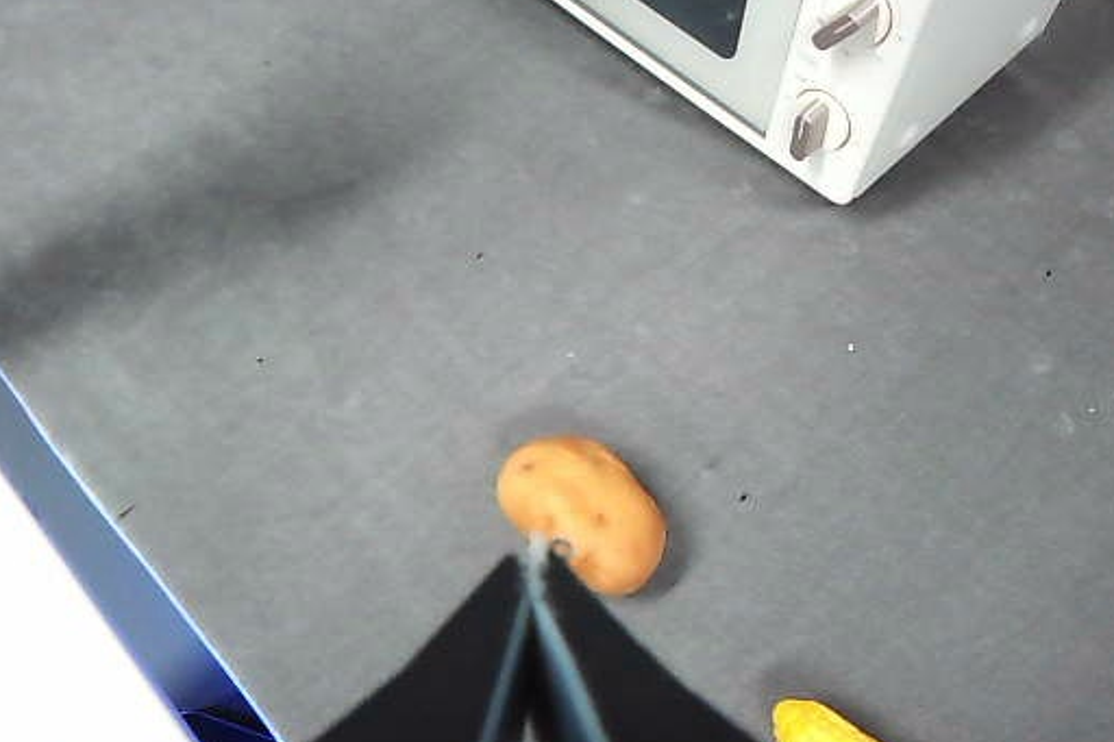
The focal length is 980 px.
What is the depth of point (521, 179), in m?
0.622
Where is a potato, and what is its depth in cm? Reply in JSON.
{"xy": [564, 488], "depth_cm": 47.2}
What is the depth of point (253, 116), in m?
0.647
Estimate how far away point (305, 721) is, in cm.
47.2
